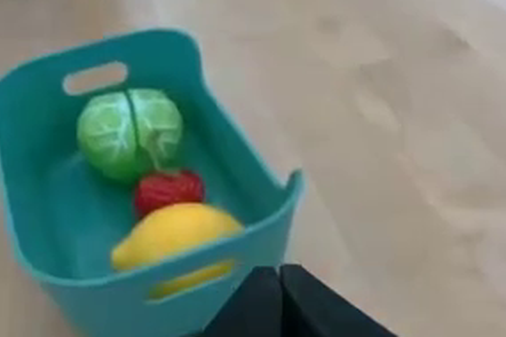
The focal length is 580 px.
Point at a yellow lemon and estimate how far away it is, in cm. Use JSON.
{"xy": [178, 226], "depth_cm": 21.7}
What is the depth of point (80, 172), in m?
0.31
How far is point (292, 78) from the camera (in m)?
0.36
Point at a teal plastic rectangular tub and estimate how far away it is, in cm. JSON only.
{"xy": [68, 208], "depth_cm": 28.8}
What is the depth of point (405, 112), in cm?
32.7
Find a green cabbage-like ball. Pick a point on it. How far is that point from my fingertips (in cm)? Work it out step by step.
Where the fingertips would meet: at (275, 288), depth ≈ 10.9 cm
Green cabbage-like ball: at (132, 128), depth ≈ 27.8 cm
Ahead = object depth - fingertip depth = 27.8 - 10.9 = 16.9 cm
Right of the fingertips ≈ -5.3 cm
Down from the fingertips ≈ -4.8 cm
Total distance = sqrt(ahead^2 + right^2 + down^2) = sqrt(16.9^2 + (-5.3)^2 + (-4.8)^2) = 18.4 cm
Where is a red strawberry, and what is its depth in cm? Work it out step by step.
Location: (174, 187)
Opposite edges: (134, 198), (201, 180)
Span in the image = sqrt((201 - 134)^2 + (198 - 180)^2) = 69 px
Real span ≈ 3.1 cm
Distance from the camera = focal length * real span / span in the image = 580 * 3.1 / 69 = 26.1 cm
